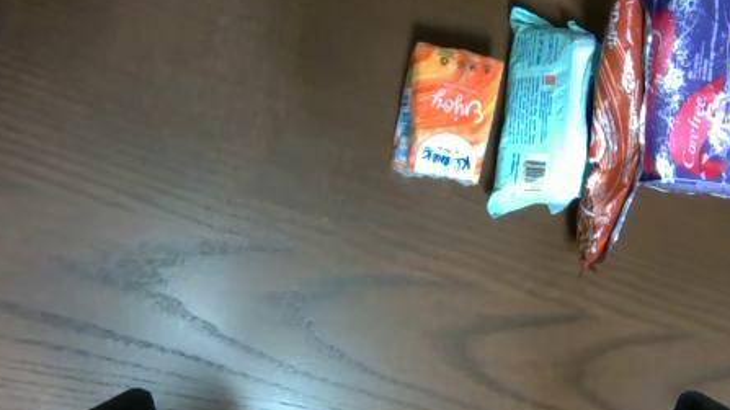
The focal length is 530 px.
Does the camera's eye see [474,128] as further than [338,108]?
No

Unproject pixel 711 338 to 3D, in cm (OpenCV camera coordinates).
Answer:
(27.0, 10.4, 38.4)

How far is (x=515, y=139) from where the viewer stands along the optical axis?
0.320 m

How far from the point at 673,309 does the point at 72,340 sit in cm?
40.9

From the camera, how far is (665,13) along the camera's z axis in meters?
0.301

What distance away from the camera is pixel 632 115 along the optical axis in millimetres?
290

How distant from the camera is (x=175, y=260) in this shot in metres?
0.327

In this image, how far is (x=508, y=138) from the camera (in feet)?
1.059

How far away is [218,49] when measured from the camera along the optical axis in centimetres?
31.8

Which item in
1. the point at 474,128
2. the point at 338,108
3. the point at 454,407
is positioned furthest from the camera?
the point at 454,407

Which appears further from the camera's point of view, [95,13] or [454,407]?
[454,407]

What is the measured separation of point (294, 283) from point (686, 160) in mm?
251

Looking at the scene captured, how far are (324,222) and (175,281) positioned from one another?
3.76 inches

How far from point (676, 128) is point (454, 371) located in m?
0.210

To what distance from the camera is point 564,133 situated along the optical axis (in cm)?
30.5

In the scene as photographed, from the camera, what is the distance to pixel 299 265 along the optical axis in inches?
13.26

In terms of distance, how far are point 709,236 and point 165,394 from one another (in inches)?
15.58

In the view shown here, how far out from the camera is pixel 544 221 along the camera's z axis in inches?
14.00

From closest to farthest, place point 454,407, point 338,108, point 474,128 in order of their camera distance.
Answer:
point 474,128
point 338,108
point 454,407

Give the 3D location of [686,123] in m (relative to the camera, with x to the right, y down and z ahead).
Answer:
(0.191, -0.049, 0.301)

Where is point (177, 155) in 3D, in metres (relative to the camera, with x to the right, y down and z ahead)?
(-0.108, -0.028, 0.321)

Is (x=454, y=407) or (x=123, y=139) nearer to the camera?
(x=123, y=139)

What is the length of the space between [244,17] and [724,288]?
0.391m
